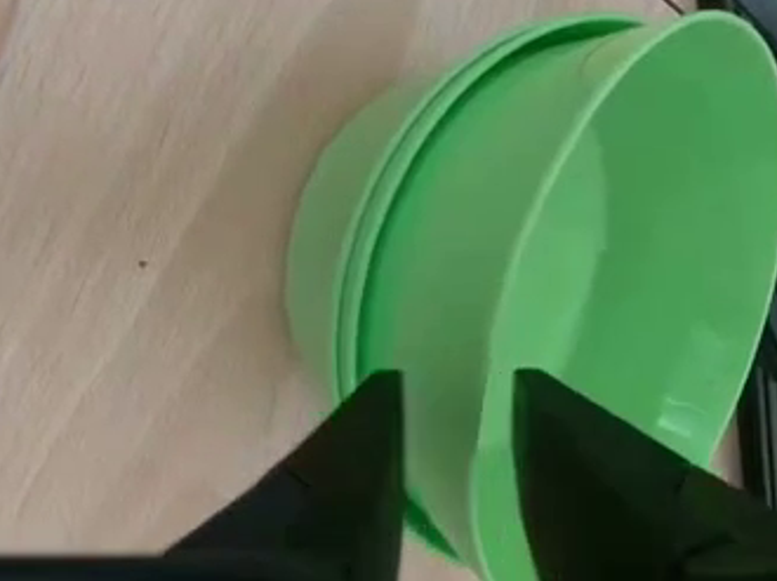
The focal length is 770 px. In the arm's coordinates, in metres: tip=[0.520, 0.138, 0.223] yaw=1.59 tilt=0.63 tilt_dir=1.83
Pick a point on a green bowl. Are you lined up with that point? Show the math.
Green bowl: pixel (580, 255)
Where the gripper would land if lowered straight down: (325, 346)
Offset right in the image: about 0.089 m
Offset up in the image: about 0.005 m
Image right, in the arm's axes = (cos(yaw), sin(yaw)) = (cos(1.59), sin(1.59)) = (-0.019, 1.000)
Image up, in the arm's axes = (-sin(yaw), cos(yaw)) = (-1.000, -0.019)
Move = offset right * image right + offset up * image up = 0.089 * (-0.019, 1.000) + 0.005 * (-1.000, -0.019) = (-0.007, 0.089) m
Target = tip + move = (0.520, 0.138) + (-0.007, 0.089) = (0.513, 0.227) m
Distance to move = sqrt((-0.007)^2 + 0.089^2) = 0.089 m
Lined up (within 0.02 m)? 0.089 >= 0.02, so no
